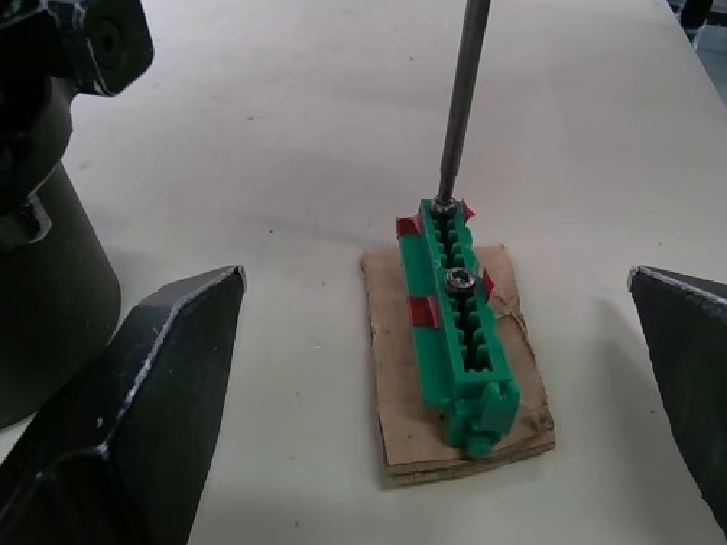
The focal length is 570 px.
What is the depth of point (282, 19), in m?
0.198
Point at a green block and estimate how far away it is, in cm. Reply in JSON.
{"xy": [467, 378], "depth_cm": 8.6}
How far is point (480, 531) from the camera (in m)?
0.083
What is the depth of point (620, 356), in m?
0.105
